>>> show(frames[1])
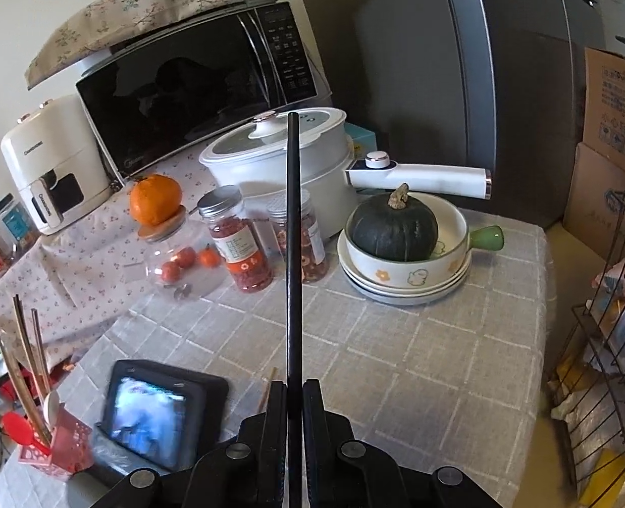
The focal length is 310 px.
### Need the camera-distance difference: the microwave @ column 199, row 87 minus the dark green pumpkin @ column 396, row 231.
Something like 208 millimeters.

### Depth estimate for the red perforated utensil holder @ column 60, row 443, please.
Looks like 196 millimeters.

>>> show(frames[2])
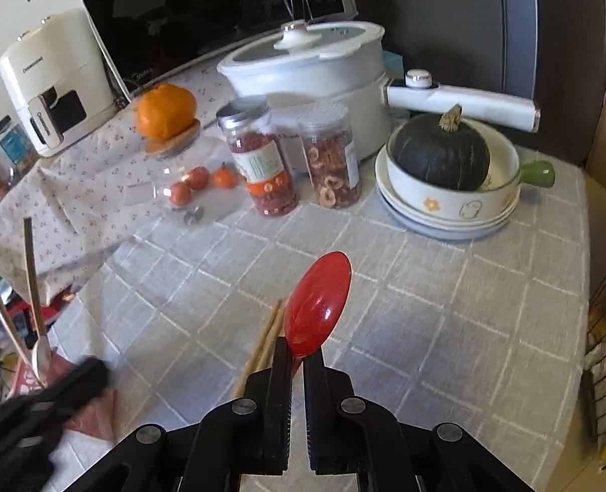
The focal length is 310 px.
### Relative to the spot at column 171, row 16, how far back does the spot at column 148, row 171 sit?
Close to 205 millimeters.

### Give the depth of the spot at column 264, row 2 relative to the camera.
About 445 millimeters.

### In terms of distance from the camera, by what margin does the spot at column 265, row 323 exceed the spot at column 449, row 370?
72 millimeters more distance.

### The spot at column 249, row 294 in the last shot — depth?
It's 327 millimeters away.

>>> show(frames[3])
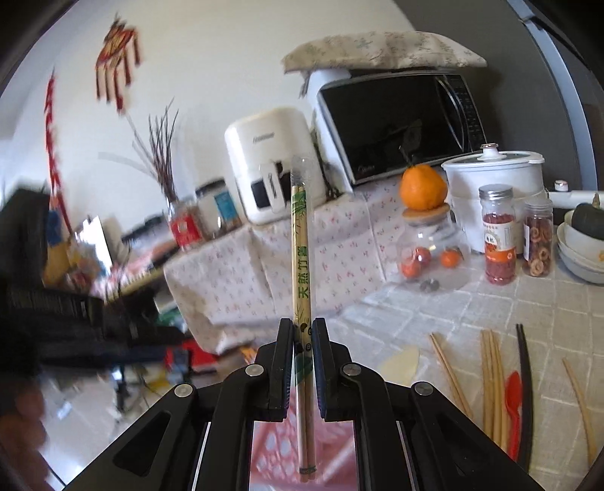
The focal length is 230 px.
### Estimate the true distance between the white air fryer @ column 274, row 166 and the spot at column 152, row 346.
About 454 millimeters apart.

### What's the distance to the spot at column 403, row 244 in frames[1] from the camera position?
Roughly 317 millimeters from the viewpoint.

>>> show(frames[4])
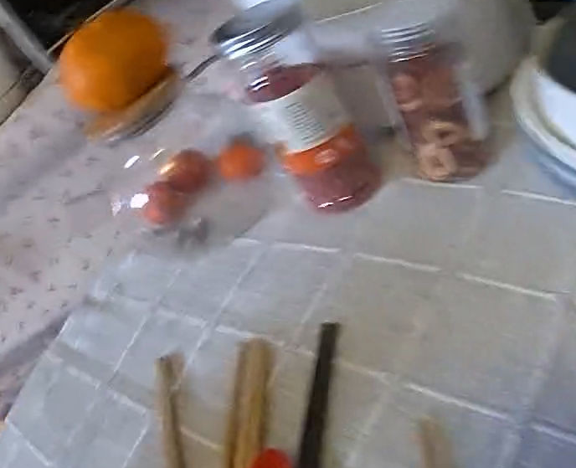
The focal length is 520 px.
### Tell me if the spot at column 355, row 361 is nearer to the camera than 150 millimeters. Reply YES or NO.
NO.

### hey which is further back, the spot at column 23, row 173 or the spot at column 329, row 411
the spot at column 23, row 173

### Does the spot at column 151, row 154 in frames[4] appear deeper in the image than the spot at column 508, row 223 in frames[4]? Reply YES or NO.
YES.

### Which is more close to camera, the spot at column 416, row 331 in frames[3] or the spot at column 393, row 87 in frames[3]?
Closer: the spot at column 416, row 331 in frames[3]

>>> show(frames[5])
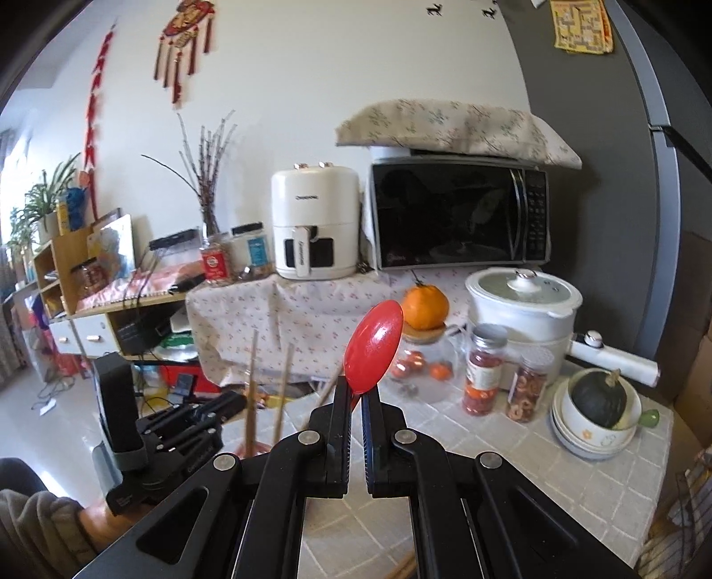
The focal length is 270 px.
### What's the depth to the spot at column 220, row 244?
Somewhere near 673 millimeters.

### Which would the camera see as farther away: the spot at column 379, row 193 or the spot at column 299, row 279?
The spot at column 299, row 279 is deeper.

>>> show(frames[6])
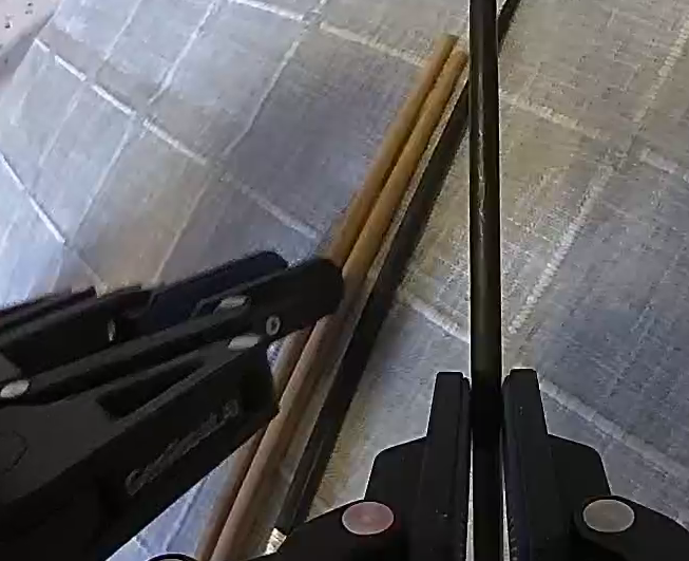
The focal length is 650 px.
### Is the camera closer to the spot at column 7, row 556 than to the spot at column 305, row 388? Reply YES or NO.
YES.

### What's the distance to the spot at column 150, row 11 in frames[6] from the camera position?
Depth: 326 millimeters.

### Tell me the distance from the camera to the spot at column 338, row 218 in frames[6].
Estimated at 225 millimeters.

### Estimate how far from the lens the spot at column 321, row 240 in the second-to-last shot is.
Somewhere near 651 millimeters.

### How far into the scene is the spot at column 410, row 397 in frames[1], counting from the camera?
It's roughly 270 millimeters from the lens.

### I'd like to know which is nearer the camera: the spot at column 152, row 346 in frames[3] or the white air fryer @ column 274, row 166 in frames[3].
The spot at column 152, row 346 in frames[3], it seems.

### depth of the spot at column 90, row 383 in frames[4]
About 373 millimeters.

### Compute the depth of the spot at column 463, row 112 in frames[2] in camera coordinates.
It's about 322 millimeters away.

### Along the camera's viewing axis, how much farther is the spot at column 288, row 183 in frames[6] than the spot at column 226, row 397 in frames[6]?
Close to 114 millimeters.

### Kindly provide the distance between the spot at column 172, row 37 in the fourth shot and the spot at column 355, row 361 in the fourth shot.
Looks like 459 millimeters.

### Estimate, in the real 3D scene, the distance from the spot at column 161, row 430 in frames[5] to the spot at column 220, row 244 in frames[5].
Approximately 597 millimeters.

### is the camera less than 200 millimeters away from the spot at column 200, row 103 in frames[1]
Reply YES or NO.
NO.

